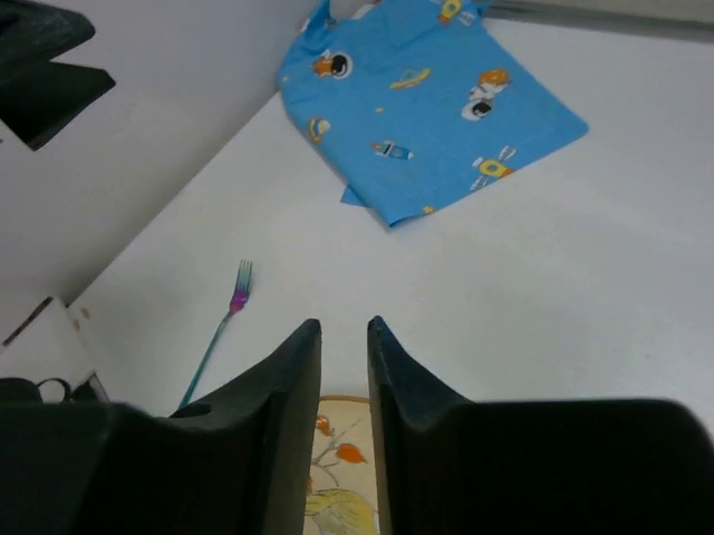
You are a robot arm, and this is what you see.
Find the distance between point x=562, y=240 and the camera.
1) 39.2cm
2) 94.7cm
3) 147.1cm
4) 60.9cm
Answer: 1)
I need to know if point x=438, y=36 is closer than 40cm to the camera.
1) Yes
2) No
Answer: 2)
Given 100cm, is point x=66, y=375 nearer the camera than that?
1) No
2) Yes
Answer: 2)
